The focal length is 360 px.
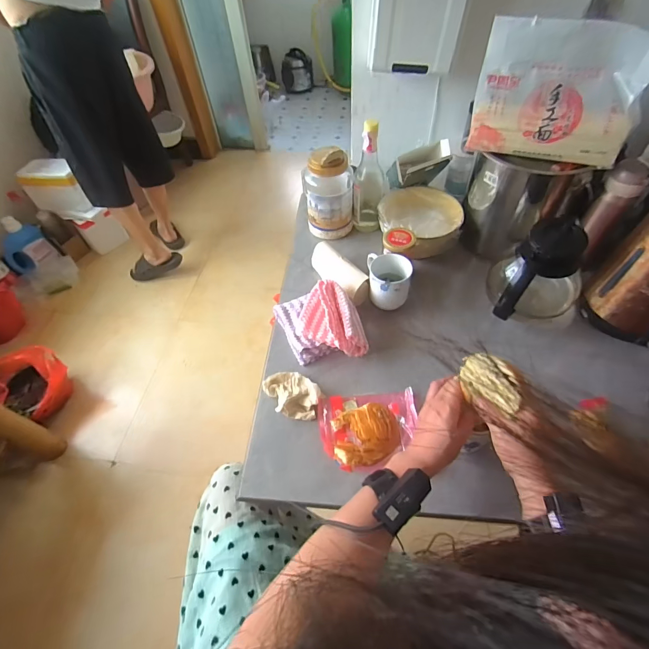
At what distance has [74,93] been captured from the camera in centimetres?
114.1

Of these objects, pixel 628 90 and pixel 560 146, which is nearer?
pixel 628 90

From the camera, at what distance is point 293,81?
8.114 feet

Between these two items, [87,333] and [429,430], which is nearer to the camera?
[429,430]

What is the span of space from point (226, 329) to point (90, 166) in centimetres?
74.3

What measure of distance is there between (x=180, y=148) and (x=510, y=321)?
6.506 ft

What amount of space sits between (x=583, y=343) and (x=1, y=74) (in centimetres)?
199.3

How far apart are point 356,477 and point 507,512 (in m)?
0.213

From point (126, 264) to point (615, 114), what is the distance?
66.11 inches

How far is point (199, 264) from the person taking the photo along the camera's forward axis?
1640 mm

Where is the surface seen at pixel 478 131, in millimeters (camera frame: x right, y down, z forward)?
(266, -334, 632)

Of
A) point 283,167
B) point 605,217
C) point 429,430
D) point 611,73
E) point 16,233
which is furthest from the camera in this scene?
point 283,167

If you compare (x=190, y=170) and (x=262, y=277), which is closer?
(x=262, y=277)

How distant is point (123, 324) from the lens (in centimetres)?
161.9

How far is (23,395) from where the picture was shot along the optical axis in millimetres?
1248

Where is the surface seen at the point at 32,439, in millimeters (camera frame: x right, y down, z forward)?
(-876, 346, 1096)

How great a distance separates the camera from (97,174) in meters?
1.310

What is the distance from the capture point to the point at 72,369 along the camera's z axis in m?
1.545

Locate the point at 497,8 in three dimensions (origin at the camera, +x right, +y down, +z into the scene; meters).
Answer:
(0.322, -0.589, 0.679)

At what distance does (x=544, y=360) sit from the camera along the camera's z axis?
2.208 feet

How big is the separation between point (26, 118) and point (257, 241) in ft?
3.440

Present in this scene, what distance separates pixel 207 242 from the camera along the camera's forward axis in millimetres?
1746

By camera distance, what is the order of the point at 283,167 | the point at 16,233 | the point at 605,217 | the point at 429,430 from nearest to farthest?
the point at 429,430 → the point at 605,217 → the point at 16,233 → the point at 283,167
